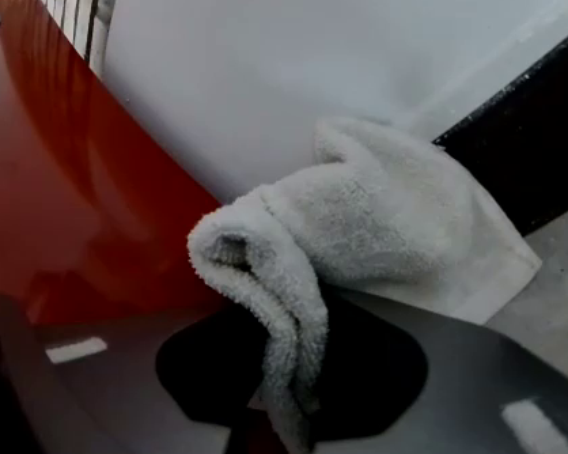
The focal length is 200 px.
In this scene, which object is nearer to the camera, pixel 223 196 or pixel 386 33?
pixel 386 33

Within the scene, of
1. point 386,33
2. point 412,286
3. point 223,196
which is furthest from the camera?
point 223,196

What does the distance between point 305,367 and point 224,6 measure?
181mm

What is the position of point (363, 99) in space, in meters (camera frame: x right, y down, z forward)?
(0.036, -0.057, 0.078)

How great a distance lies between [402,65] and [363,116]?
0.096 feet

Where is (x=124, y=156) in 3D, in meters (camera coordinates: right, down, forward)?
(-0.097, -0.038, 0.102)

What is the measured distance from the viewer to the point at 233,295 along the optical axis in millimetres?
85

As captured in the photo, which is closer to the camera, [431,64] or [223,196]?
[431,64]

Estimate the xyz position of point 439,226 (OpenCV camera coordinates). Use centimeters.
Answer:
(6.9, 0.2, 7.9)

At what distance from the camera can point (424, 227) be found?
0.258 ft

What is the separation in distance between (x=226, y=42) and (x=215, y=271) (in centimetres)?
11.5

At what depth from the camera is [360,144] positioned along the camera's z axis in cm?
8.5

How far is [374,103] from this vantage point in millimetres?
77

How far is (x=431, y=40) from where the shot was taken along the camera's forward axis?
5.1 cm

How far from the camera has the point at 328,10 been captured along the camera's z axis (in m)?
0.058

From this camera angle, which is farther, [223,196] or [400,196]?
[223,196]

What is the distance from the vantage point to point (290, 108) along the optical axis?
0.304 ft

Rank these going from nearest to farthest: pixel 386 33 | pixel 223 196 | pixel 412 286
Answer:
pixel 386 33 < pixel 412 286 < pixel 223 196

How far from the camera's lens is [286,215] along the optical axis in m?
0.088

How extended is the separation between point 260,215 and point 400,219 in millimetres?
58

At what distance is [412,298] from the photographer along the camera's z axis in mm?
87

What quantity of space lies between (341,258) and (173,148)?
0.433 ft

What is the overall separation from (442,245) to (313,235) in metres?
0.058
